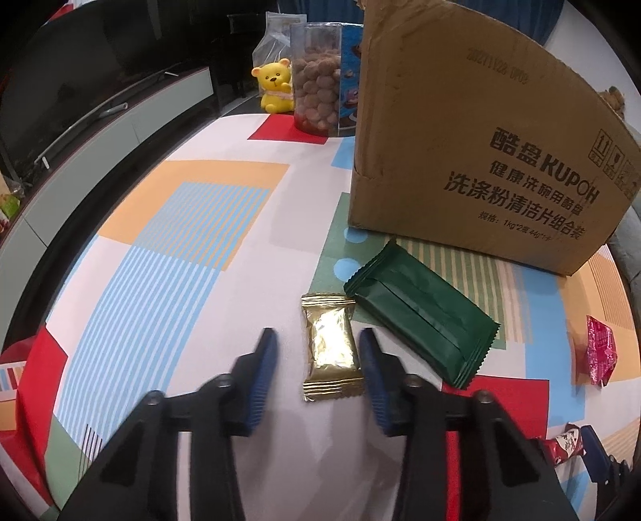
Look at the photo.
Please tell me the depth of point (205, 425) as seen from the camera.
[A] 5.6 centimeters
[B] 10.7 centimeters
A
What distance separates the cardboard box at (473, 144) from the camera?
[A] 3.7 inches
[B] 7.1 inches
A
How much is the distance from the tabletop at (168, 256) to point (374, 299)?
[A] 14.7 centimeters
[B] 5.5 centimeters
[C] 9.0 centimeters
A
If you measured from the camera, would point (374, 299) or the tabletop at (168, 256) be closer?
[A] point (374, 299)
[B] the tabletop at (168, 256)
A
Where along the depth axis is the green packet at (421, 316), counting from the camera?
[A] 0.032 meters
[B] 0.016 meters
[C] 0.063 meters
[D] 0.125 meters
D
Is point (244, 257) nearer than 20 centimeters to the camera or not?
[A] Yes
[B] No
A
